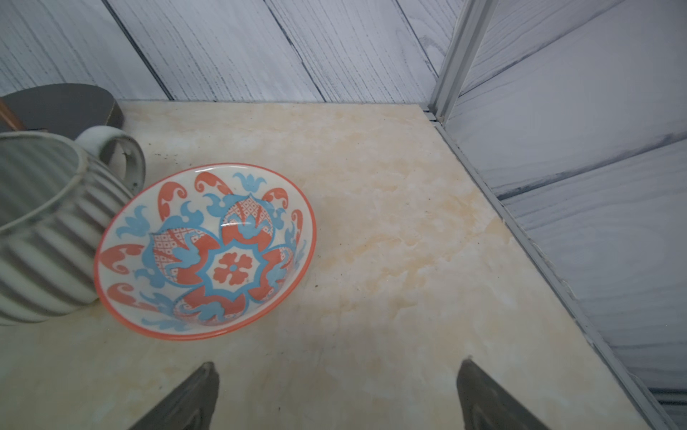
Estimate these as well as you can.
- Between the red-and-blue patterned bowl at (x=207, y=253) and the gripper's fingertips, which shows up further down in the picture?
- The gripper's fingertips are further down in the picture.
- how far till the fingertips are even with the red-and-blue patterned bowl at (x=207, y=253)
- The red-and-blue patterned bowl at (x=207, y=253): 8.4cm.
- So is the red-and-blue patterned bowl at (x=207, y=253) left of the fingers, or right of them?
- Easy: left.
